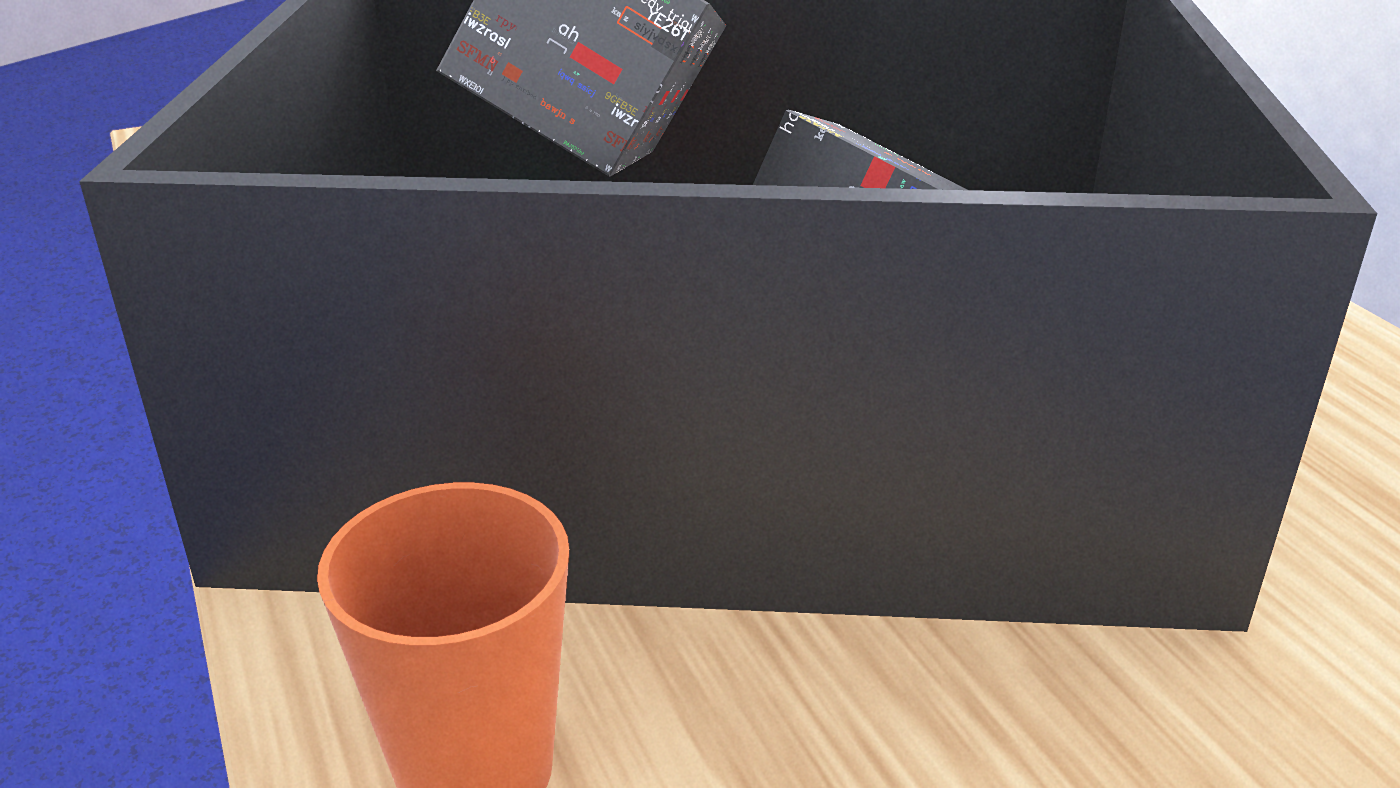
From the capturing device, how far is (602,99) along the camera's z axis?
48.2 centimetres

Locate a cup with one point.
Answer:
[446,587]

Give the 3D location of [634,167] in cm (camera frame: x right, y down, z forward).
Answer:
(-3.6, -12.4, 70.7)

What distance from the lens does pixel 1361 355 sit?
2.110 feet

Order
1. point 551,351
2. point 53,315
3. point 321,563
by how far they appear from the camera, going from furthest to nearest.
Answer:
point 53,315
point 551,351
point 321,563

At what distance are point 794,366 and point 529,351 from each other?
89mm

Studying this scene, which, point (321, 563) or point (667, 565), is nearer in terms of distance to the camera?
point (321, 563)

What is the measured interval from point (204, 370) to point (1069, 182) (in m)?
0.459

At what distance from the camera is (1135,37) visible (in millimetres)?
623

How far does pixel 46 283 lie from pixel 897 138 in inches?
90.26

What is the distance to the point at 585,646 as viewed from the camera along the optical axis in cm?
47.4

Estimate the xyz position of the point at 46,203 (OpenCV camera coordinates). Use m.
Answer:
(-1.431, -0.417, 2.826)

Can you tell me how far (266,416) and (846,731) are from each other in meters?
0.229

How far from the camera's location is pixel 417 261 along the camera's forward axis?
1.366 feet

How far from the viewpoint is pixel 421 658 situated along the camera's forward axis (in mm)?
350

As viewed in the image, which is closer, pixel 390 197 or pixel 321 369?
pixel 390 197

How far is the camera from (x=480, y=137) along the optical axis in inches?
27.67

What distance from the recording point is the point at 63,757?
1.527m
